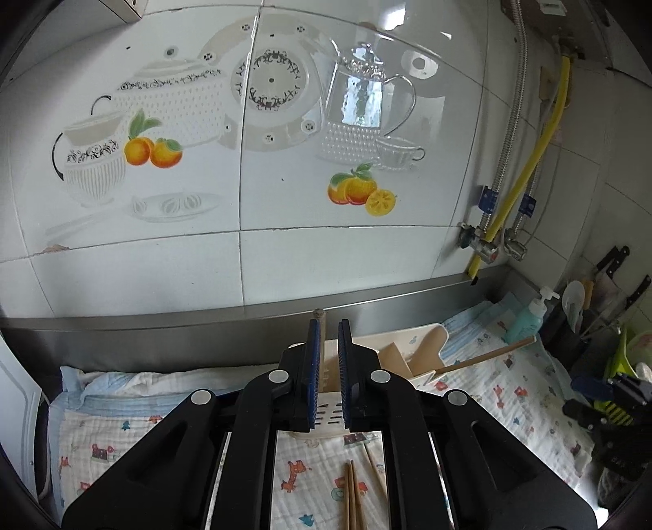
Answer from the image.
Can you tell me which is farther away, the spot at pixel [151, 163] or the spot at pixel [383, 469]?
1. the spot at pixel [383, 469] 2. the spot at pixel [151, 163]
-> 1. the spot at pixel [383, 469]
So how far away from us is the spot at pixel [249, 71] in this picture?
1. 17.7 cm 2. 38.0 cm 3. 25.9 cm 4. 55.7 cm
-> 1. 17.7 cm
Which sits closer to the camera, the spot at pixel [140, 121] or the spot at pixel [454, 135], in this frame?
1. the spot at pixel [454, 135] 2. the spot at pixel [140, 121]
-> 2. the spot at pixel [140, 121]
What's the distance to the spot at pixel [364, 227] from the camera position?
1. 32.6 cm 2. 21.1 cm 3. 50.3 cm
-> 1. 32.6 cm
I want to know how far the spot at pixel [361, 446] is from the camera.
1. 26.9 cm 2. 39.9 cm
-> 1. 26.9 cm
